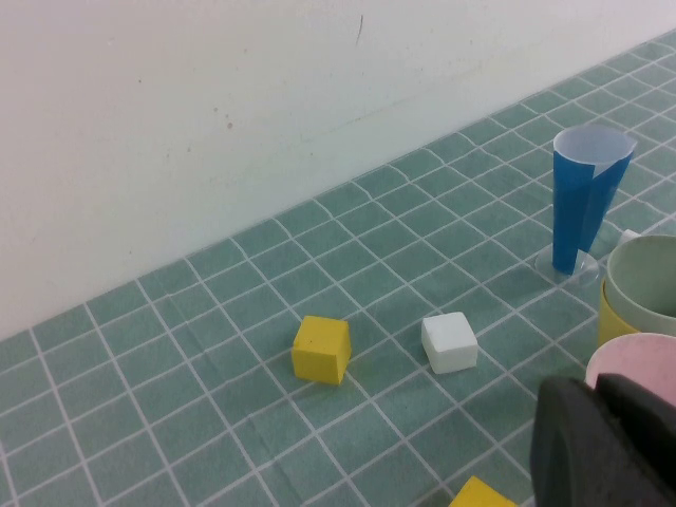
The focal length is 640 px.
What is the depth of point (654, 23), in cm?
90.7
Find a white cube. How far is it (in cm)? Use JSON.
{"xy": [449, 340], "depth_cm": 47.8}
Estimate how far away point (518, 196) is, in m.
0.664
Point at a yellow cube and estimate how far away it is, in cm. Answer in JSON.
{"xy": [320, 353], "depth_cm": 47.5}
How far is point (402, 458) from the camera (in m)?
0.442
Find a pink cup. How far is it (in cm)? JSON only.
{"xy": [641, 356], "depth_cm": 36.9}
